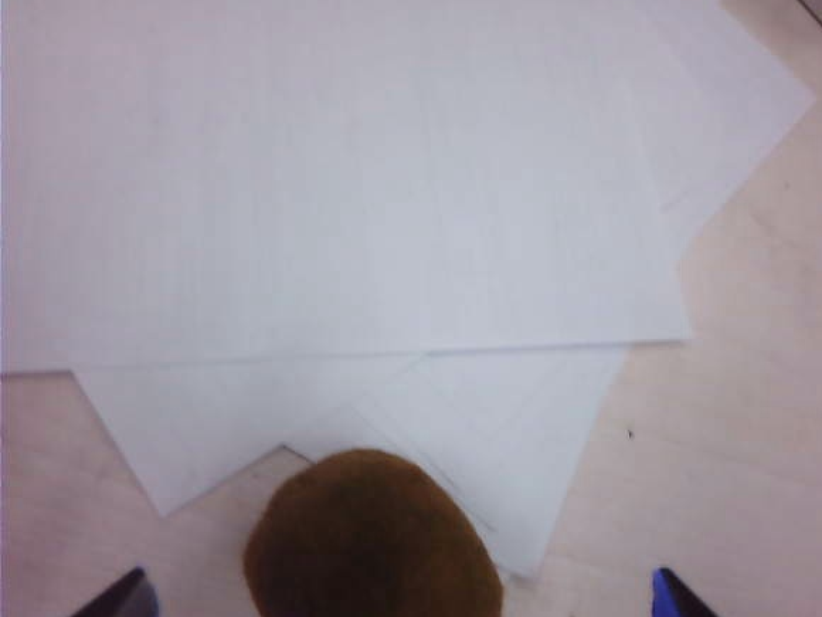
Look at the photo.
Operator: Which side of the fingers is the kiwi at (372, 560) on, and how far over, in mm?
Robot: left: 13 millimeters
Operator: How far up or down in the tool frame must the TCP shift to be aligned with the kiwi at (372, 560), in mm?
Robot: down: 47 millimeters
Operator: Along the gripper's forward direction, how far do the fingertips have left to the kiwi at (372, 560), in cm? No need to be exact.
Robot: ~4 centimeters
